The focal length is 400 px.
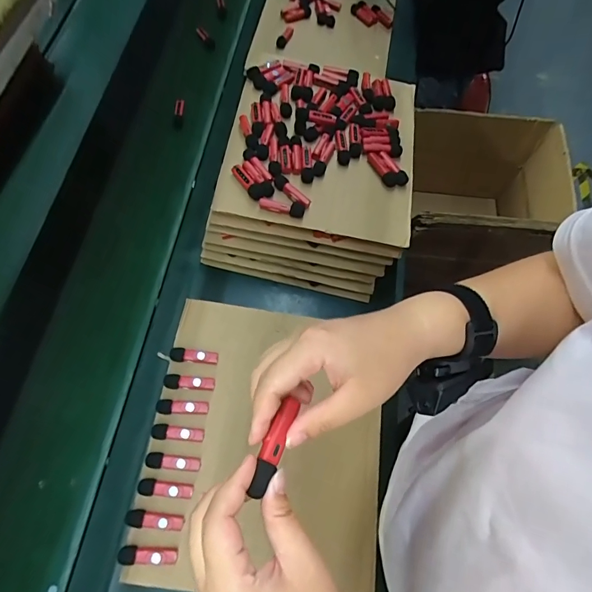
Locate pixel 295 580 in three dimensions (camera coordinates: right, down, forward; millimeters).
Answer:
(0, 152, 216)

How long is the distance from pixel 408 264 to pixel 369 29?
1.855 feet

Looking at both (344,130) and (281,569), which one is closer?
(281,569)

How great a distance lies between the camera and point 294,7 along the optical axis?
2.992 ft

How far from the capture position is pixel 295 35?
0.910m

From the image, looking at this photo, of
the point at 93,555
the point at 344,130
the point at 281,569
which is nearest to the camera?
the point at 281,569

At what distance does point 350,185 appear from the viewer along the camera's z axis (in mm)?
631

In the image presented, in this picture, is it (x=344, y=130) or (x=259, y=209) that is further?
(x=344, y=130)

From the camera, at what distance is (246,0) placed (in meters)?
0.982

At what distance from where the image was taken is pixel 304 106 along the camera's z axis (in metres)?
0.671

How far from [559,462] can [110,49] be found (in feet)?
3.508

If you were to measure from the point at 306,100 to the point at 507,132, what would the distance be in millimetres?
606

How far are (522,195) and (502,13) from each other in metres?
0.473

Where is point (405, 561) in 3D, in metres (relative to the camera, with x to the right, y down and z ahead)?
(0.090, 0.220, 0.335)

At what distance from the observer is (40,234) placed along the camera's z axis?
2.265 feet

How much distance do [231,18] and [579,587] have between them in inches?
45.06

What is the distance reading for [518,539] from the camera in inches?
8.67

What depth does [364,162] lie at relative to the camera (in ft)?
2.126

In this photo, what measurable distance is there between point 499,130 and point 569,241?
0.839 meters

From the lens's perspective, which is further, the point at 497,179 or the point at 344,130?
the point at 497,179

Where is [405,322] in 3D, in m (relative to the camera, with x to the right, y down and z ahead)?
(0.076, 0.018, 0.280)

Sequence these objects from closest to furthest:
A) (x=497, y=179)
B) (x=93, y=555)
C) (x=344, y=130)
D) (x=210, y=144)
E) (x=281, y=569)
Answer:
1. (x=281, y=569)
2. (x=93, y=555)
3. (x=344, y=130)
4. (x=210, y=144)
5. (x=497, y=179)

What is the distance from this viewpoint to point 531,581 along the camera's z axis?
0.204 metres
